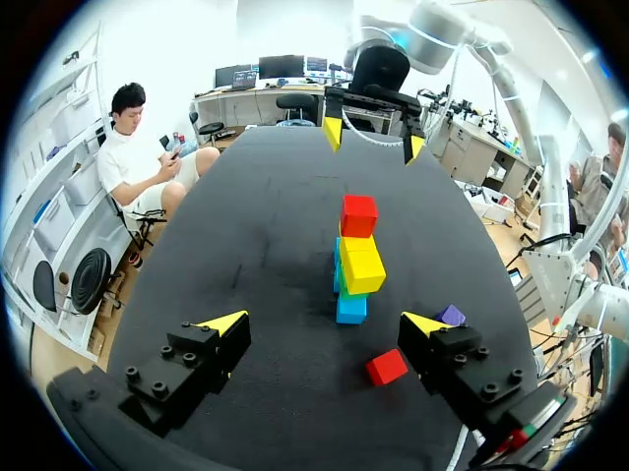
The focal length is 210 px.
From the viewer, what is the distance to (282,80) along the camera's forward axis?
2.073 meters

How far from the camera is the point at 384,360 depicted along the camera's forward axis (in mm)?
173

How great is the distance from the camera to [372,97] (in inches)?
9.07

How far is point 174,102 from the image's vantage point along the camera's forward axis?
5.330 feet

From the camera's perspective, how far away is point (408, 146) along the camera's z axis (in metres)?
0.223

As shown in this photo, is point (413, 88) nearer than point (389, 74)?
No

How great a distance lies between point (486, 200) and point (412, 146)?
207.0cm

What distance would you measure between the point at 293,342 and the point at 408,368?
138 mm

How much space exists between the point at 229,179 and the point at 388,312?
413mm

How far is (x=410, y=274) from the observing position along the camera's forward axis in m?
0.280

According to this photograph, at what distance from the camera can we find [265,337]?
0.701 feet

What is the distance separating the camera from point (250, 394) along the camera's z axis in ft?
0.541

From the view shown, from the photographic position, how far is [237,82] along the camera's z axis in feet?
6.468

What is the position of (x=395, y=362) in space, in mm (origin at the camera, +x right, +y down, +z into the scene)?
(81, 129, 170)

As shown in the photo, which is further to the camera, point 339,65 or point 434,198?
point 434,198

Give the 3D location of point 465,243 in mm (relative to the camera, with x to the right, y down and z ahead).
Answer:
(296, 14, 331)

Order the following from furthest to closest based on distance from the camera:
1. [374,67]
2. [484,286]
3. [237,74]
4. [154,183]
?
[237,74]
[154,183]
[484,286]
[374,67]

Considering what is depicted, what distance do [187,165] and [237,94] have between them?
62.94 inches

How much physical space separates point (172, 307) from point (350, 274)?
0.790 feet

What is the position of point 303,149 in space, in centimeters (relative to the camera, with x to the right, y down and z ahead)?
(-3.2, -24.0, 54.6)

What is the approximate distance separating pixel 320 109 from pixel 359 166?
2133 mm

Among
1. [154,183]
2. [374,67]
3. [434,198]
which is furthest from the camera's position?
[154,183]
